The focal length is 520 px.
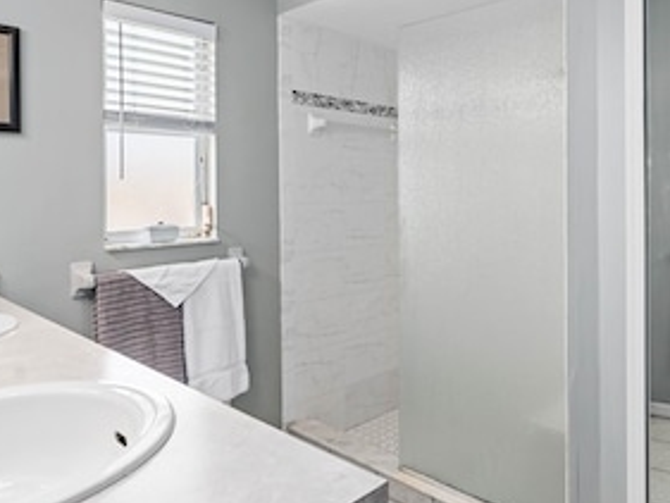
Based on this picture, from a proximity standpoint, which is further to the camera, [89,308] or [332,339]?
[332,339]

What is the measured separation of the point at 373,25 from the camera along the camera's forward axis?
2534mm

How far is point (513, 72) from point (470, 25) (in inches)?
13.1

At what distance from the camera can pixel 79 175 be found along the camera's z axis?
7.05 feet

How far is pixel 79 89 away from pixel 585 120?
184 cm

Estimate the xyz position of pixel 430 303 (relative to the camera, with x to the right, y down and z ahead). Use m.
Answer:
(0.46, 0.22, 2.35)

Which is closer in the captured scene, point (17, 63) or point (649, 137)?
point (649, 137)

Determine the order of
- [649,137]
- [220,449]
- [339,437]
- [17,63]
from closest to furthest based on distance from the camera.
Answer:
1. [220,449]
2. [649,137]
3. [17,63]
4. [339,437]

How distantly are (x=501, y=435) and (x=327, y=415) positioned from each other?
1074mm

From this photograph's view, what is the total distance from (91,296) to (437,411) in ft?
4.82

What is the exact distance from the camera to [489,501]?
219 cm

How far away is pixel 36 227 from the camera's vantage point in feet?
6.83

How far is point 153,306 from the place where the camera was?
7.48ft

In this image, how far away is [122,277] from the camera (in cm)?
220

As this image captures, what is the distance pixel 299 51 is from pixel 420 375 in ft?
5.52

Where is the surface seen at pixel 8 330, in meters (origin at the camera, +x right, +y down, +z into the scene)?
(-0.82, 0.18, 1.59)

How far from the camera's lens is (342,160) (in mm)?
2849

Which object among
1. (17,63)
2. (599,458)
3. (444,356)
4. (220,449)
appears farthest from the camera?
(444,356)

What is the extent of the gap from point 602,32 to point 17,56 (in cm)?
195

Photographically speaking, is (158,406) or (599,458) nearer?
(158,406)

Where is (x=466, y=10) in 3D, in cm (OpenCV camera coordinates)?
(59, -106, 210)

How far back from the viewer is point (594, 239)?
1468 mm

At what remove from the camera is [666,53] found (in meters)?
1.19
